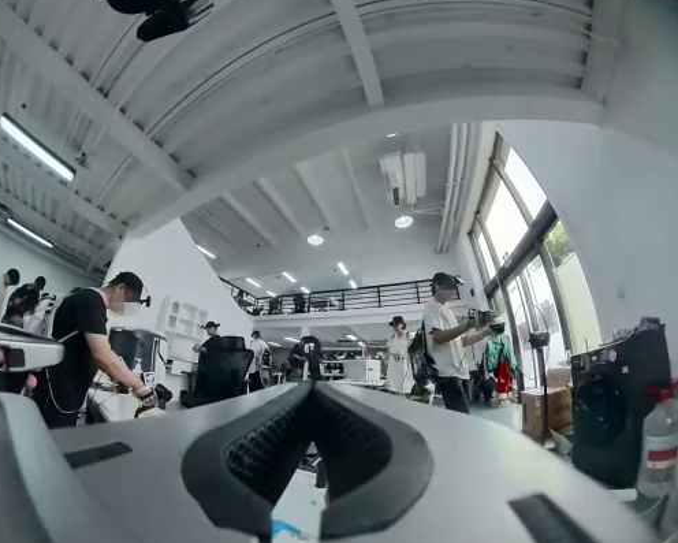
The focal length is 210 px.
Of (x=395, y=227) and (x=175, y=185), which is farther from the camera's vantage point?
(x=395, y=227)

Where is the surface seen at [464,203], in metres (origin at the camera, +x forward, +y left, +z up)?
(5.280, -3.483, 1.886)

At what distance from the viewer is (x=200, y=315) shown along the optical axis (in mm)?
4044

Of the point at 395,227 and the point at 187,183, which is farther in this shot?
the point at 395,227

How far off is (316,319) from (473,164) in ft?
21.702

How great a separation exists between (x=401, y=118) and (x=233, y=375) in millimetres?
2859

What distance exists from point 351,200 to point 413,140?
2.981 metres

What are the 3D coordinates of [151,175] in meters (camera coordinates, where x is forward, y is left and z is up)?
(1.714, 2.133, 1.155)

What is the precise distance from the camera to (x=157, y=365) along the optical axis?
6.674ft

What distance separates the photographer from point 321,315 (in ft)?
24.284

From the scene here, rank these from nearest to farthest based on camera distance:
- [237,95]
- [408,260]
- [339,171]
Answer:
[237,95], [339,171], [408,260]

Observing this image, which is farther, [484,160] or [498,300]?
[498,300]

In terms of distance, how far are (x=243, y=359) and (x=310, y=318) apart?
542.3cm

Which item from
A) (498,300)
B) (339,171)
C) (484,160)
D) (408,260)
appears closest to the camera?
(484,160)

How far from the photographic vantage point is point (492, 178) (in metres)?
4.098

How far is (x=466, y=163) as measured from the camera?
14.409 feet

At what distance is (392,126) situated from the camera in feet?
4.474

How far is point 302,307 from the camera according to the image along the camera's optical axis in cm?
779.5

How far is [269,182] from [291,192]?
2.758 ft

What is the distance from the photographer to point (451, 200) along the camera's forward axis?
536.3 centimetres

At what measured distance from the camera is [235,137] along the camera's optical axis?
62.03 inches

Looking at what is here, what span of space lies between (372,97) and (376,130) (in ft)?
0.789

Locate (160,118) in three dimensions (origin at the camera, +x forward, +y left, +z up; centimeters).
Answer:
(122.6, 156.0, 143.5)
